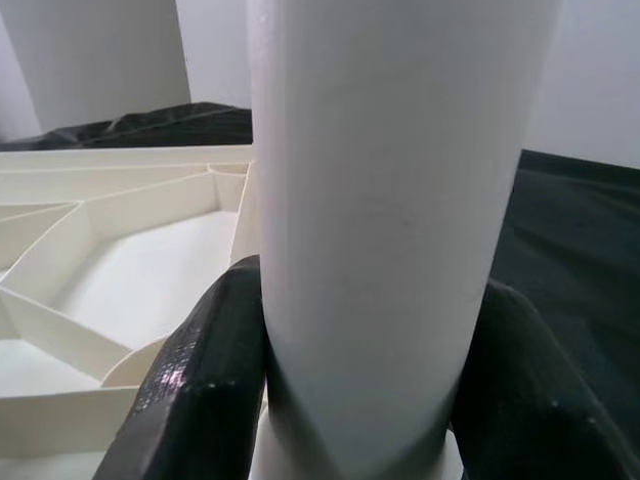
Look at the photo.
How far away from the viewer does the spot at column 290, row 464 sit? Answer in a sentence. Answer: From where the picture was taken, the spot at column 290, row 464 is about 7.0 cm away.
The spot at column 300, row 427: less than 12 cm from camera? Answer: Yes
Need depth of the spot at column 437, row 399 from the camera. Answer in a sentence. Answer: The depth of the spot at column 437, row 399 is 6.3 cm.
